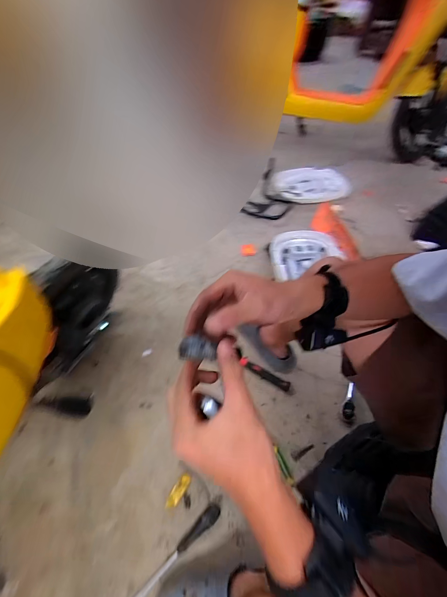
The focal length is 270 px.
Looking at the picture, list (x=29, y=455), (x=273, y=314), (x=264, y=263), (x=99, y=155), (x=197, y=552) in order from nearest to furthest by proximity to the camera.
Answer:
(x=273, y=314), (x=197, y=552), (x=29, y=455), (x=264, y=263), (x=99, y=155)

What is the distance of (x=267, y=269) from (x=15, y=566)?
1.057m

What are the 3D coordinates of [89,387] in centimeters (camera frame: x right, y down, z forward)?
(-38.3, 25.4, 76.3)

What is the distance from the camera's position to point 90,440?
684 millimetres

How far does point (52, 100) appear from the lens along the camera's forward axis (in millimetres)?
975

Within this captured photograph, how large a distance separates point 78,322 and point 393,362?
70.5cm

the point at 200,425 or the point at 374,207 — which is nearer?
the point at 200,425

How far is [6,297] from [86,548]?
0.598 meters

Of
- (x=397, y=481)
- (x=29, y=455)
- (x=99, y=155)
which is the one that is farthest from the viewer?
(x=99, y=155)

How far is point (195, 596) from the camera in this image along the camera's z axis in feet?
1.621

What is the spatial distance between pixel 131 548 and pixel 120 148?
1.329m

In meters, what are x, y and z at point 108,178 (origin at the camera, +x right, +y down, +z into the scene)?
(-0.573, -0.595, 1.328)

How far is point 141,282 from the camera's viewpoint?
100.9cm

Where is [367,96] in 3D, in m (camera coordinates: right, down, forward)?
(0.768, -1.075, 1.423)

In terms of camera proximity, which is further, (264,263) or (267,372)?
(264,263)

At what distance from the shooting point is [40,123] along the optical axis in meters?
1.110

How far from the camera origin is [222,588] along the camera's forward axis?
49.4 centimetres

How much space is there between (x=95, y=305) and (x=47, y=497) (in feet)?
1.502

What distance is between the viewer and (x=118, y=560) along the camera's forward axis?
0.564 metres

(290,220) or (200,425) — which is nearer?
(200,425)

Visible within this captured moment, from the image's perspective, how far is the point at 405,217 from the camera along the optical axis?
1224mm

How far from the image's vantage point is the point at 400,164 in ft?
4.924

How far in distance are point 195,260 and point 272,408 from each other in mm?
608
